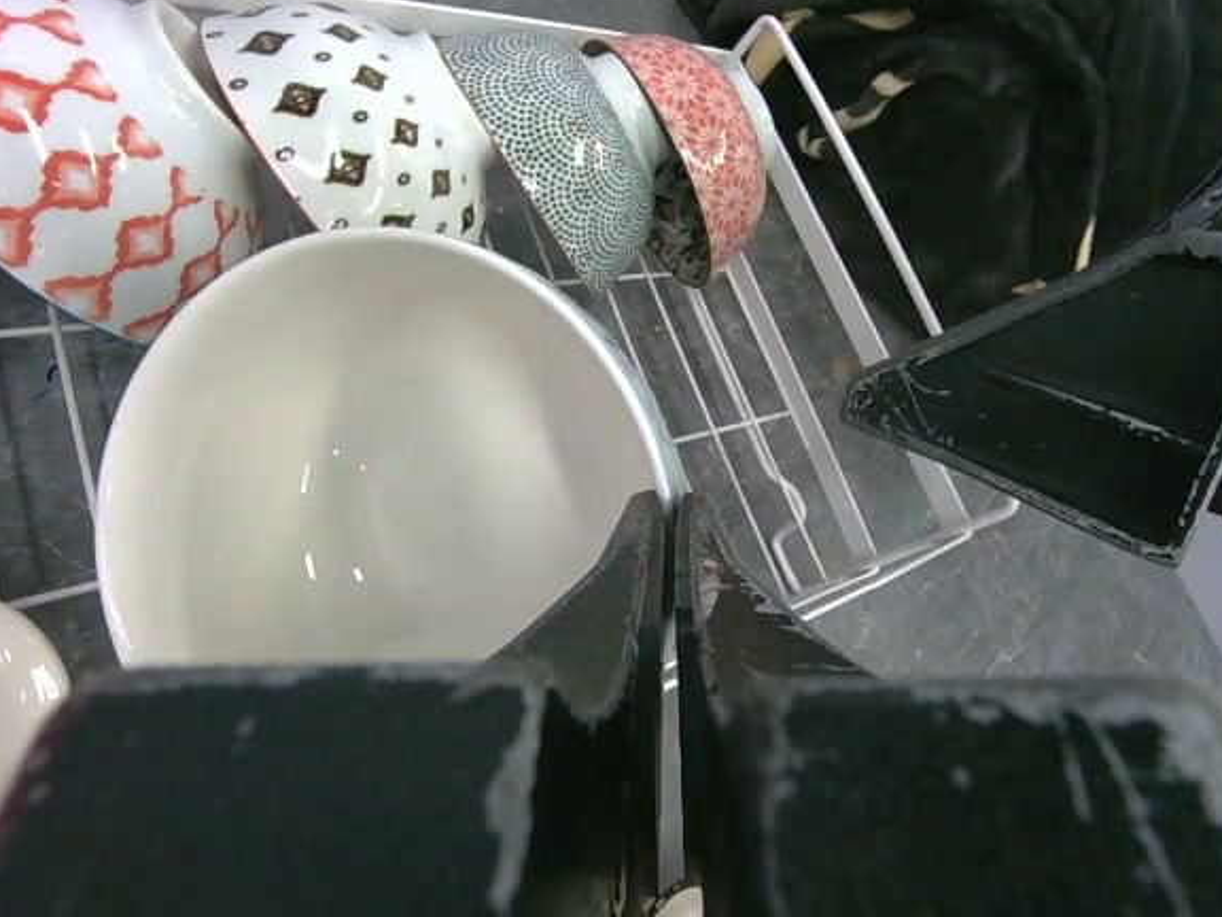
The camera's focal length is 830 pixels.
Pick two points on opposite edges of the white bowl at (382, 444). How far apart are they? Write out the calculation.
Physical size: about 9.9 cm
Opposite edges: (107, 449), (669, 441)
Apparent size = sqrt((669 - 107)^2 + (449 - 441)^2) = 562 px
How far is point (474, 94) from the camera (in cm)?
28.4
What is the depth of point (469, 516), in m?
0.176
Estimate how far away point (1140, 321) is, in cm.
16.9
